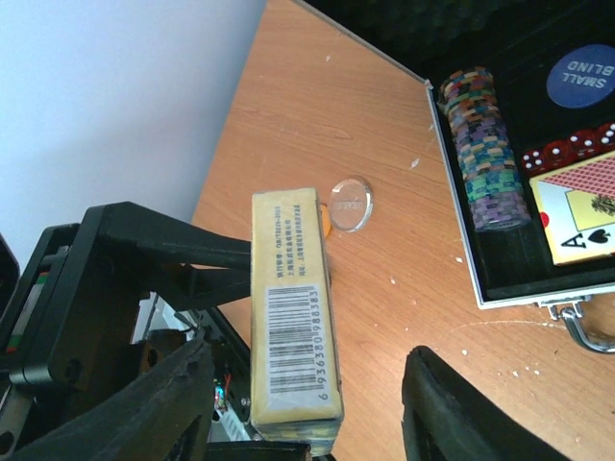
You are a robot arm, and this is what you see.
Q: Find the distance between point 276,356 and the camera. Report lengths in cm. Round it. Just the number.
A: 9
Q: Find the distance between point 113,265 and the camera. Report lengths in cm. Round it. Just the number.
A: 15
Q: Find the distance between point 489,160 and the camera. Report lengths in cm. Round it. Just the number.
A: 28
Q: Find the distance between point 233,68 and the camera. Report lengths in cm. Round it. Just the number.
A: 72
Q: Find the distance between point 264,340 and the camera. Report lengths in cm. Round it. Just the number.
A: 9
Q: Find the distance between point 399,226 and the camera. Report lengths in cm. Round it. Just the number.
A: 39
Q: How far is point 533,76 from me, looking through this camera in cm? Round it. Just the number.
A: 30
